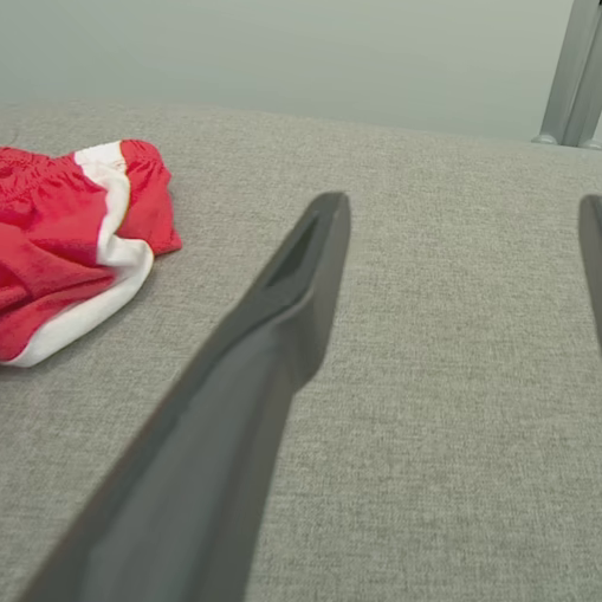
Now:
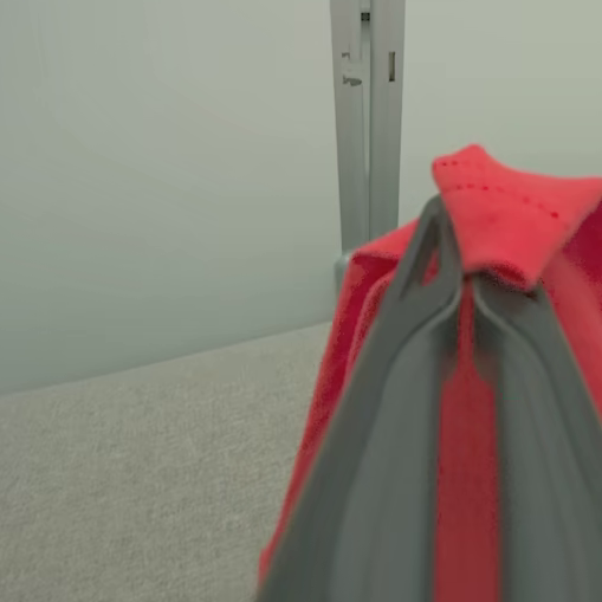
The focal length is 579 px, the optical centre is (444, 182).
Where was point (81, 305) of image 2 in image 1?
[312, 112]
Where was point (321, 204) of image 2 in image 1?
[535, 77]
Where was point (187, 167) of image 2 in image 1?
[434, 7]
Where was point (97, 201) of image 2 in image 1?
[354, 18]
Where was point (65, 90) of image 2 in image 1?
out of view
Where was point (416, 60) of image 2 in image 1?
out of view
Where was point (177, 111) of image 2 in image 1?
out of view
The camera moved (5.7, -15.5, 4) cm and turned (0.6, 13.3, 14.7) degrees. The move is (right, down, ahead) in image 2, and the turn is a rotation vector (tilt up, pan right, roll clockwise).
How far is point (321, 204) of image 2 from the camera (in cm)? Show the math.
Same point in image 1: (535, 77)
Lens distortion: small
Corrected for the turn = (535, 77) rotated by (-0.6, -13.3, -14.7) degrees = (373, 81)
Shift in y = 81 - 204 = -123 px
Pixels from centre = 81 - 182 = -101 px
Depth = (focal length * move down - pixels from centre * move ahead) / shift = (579 * (-15.5) - (-101) * 4) / (-123) = (-8974.5 - (-404)) / (-123) = -8570.5 / (-123) = 69.7 cm
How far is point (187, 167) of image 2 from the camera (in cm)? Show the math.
Same point in image 1: (434, 7)
Lens distortion: small
Corrected for the turn = (434, 7) rotated by (-0.6, -13.3, -14.7) degrees = (252, 33)
Shift in y = 33 - 167 = -134 px
Pixels from centre = 33 - 182 = -149 px
Depth = (focal length * move down - pixels from centre * move ahead) / shift = (579 * (-15.5) - (-149) * 4) / (-134) = (-8974.5 - (-596)) / (-134) = -8378.5 / (-134) = 62.5 cm
